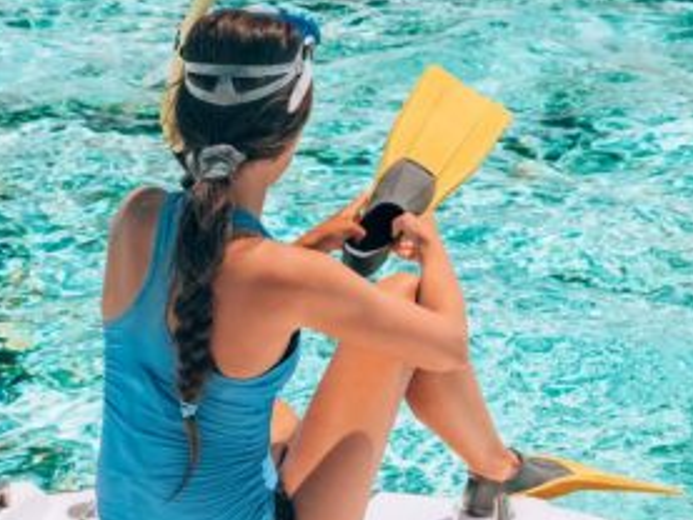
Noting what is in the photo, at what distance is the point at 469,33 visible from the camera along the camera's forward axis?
992 centimetres

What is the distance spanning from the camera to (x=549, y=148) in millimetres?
7438

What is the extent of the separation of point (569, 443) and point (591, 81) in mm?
4379

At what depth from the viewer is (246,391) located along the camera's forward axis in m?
2.37

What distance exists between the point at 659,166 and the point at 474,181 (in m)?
0.93

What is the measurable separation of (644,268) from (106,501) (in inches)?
149

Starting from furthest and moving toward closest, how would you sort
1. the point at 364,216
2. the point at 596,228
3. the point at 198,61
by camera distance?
1. the point at 596,228
2. the point at 364,216
3. the point at 198,61

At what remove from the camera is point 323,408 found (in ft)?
8.68

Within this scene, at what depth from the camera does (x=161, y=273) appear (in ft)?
7.53

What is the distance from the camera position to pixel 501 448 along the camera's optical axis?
122 inches

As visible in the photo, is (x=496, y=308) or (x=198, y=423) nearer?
(x=198, y=423)

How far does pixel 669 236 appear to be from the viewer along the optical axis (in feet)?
20.3

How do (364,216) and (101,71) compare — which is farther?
(101,71)

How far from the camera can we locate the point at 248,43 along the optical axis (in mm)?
2260

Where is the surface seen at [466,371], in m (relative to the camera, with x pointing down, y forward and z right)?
(0.22, 2.92, 0.24)

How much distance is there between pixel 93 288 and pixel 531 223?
6.25ft

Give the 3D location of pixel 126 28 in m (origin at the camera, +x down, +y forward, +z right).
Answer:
(-1.58, 10.15, -1.50)

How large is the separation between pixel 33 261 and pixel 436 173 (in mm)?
3232

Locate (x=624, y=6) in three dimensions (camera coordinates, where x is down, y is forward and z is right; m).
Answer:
(-1.83, 10.63, 2.00)

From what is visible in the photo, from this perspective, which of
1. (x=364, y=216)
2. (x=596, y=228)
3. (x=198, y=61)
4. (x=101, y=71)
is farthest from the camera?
(x=101, y=71)

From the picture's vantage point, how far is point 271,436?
8.86ft

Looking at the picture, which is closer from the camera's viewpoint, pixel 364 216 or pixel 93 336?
pixel 364 216

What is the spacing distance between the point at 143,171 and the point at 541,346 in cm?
264
